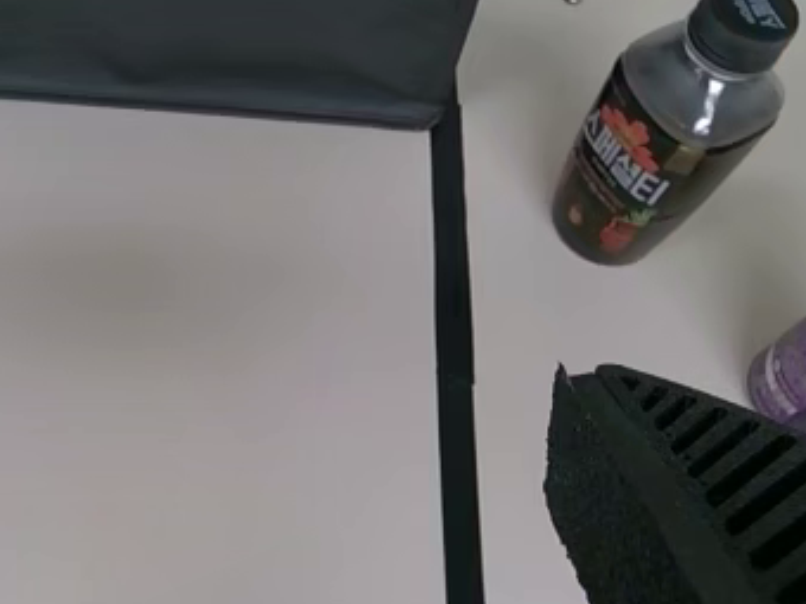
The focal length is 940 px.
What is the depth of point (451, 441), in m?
0.462
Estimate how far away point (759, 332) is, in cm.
50.3
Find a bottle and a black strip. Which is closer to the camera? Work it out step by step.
Bottle: pixel (693, 93), depth ≈ 40.1 cm
Black strip: pixel (451, 247), depth ≈ 51.0 cm
Depths: 40.1 < 51.0
Closer to the camera: bottle
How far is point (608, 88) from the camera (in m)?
0.437
